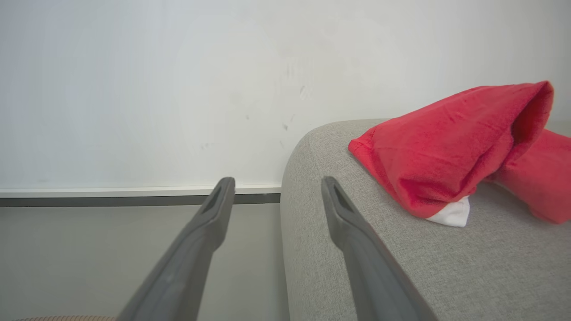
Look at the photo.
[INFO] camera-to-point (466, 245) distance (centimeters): 16.3
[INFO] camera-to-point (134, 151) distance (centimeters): 53.1
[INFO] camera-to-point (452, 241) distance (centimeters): 16.7
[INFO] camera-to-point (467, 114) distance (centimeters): 16.9
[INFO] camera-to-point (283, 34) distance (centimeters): 40.8
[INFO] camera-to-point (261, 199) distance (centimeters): 64.0
